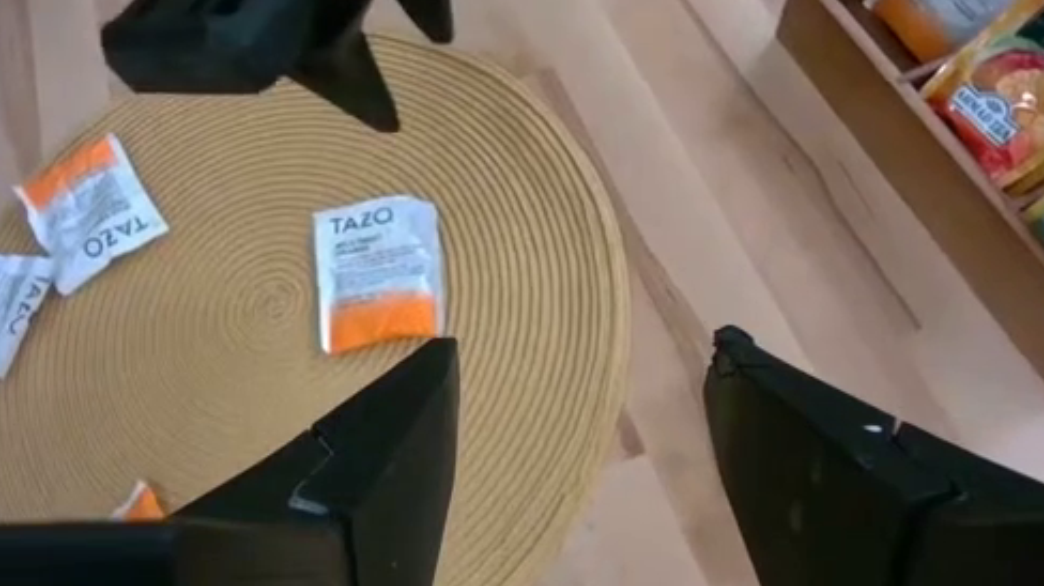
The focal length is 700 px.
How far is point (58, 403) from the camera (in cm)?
34.7
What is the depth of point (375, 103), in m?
0.263
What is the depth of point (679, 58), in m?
0.404
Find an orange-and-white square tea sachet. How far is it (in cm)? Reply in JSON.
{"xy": [88, 204], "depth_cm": 38.8}
